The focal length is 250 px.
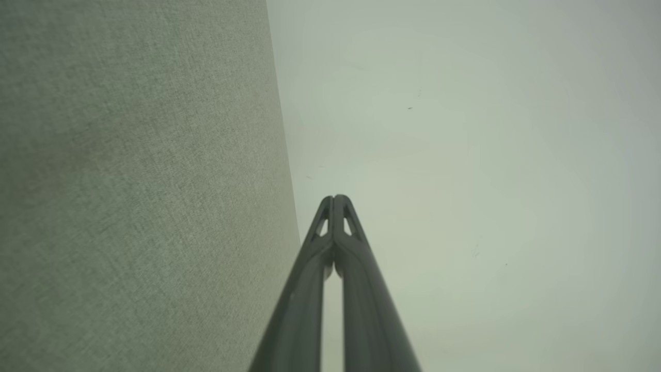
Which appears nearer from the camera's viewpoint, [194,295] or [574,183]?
[194,295]

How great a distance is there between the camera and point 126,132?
0.451ft

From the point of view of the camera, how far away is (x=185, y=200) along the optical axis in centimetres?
18.6

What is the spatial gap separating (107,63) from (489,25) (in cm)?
54.5

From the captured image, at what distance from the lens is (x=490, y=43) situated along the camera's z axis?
43.3 centimetres

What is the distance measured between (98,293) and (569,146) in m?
0.71

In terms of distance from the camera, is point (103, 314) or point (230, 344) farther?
point (230, 344)

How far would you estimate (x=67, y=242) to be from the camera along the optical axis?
0.11 m

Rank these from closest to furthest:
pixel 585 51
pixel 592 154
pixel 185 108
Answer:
pixel 185 108 < pixel 585 51 < pixel 592 154

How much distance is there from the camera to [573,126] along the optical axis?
1.534 ft

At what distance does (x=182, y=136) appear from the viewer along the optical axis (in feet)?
0.59

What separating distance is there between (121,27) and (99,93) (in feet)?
0.14

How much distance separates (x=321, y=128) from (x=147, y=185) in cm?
40.3

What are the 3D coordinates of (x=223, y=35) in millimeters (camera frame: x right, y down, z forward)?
(-106, -159, 238)

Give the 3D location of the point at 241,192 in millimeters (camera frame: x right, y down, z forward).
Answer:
(-98, -6, 271)

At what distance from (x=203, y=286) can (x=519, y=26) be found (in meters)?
0.61

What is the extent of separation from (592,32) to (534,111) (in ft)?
0.49

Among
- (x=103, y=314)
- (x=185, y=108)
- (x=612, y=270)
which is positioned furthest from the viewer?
(x=612, y=270)

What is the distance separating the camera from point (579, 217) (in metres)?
0.54

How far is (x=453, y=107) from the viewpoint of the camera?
0.48 meters

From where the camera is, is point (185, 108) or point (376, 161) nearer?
point (185, 108)

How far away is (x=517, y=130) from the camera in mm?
487

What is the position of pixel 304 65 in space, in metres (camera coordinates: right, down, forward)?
(-0.057, -0.271, 0.509)
